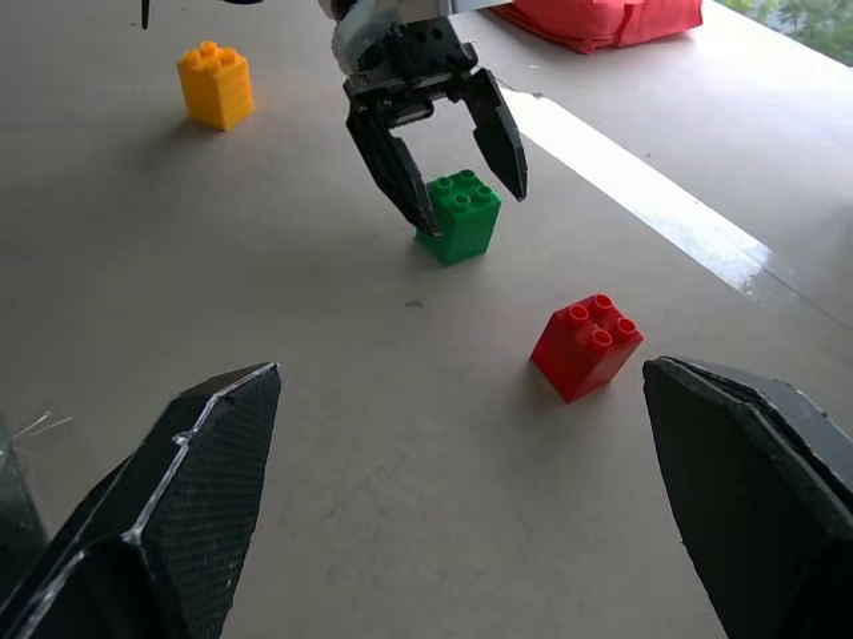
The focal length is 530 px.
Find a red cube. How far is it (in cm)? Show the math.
Pixel: (588, 340)
Edge pixels: (549, 379), (618, 311)
Apparent span = sqrt((618 - 549)^2 + (379 - 311)^2) = 97 px
True span ≈ 4.5 cm
Depth = focal length * true span / apparent span = 530 * 4.5 / 97 = 24.6 cm
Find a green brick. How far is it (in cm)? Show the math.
Pixel: (467, 205)
Edge pixels: (449, 263), (469, 171)
Apparent span = sqrt((469 - 449)^2 + (263 - 171)^2) = 94 px
True span ≈ 5.2 cm
Depth = focal length * true span / apparent span = 530 * 5.2 / 94 = 29.3 cm
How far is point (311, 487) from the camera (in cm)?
20.7
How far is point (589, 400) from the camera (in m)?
0.249
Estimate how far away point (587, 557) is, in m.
0.203
